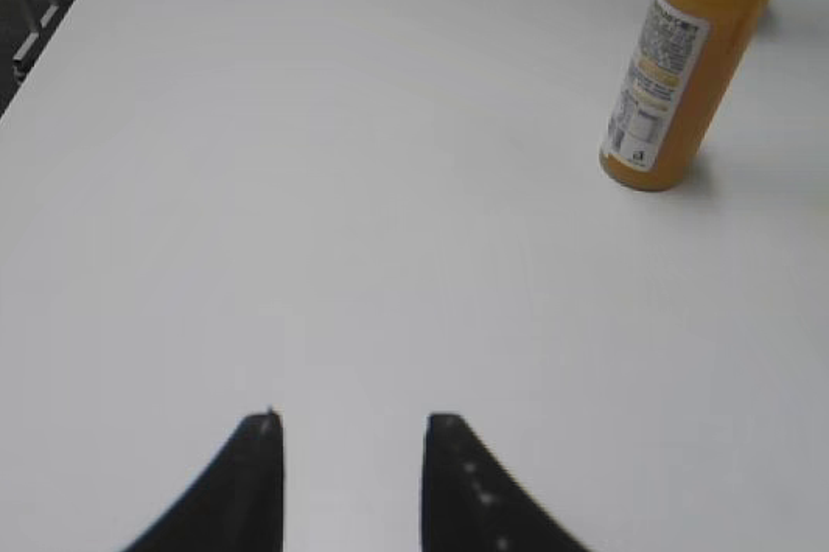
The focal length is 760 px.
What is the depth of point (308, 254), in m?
0.454
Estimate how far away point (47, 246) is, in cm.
46.6
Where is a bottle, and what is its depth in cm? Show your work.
Pixel: (710, 2)
Opposite edges: (643, 29), (737, 62)
Size in the image = sqrt((737 - 643)**2 + (62 - 29)**2) = 100 px
True size ~ 5.0 cm
Depth = focal length * true size / size in the image = 760 * 5.0 / 100 = 38.0 cm
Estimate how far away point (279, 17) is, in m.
0.617
